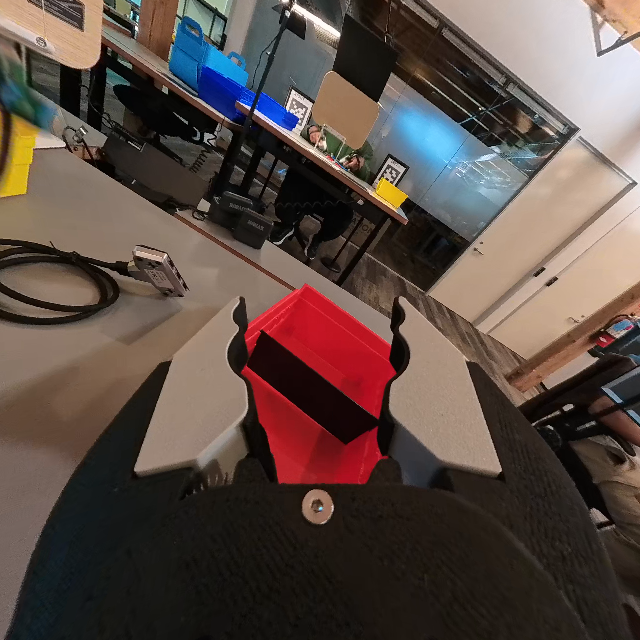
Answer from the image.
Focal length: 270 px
Input: what depth is the surface at column 31, row 275 at
Measure in feet. Spell it out.
Output: one foot
Input: Say which is nearer to the lens: the surface at column 226, row 170 or the surface at column 492, row 37.
Output: the surface at column 226, row 170
Input: whats closer to the camera the surface at column 499, row 143 or the surface at column 160, row 426
Output: the surface at column 160, row 426
Input: Tell me how far it is between the surface at column 502, row 296 and the surface at column 226, row 170. Measure in feet. Spell it out.
Output: thirteen feet
Input: Can you estimate how far the surface at column 160, row 426 is from the surface at column 492, row 37? Measure in feet. Spell it out.
Output: fourteen feet
Input: Find the depth of the surface at column 502, row 296. Measure in feet. Spell it out.
Output: thirteen feet
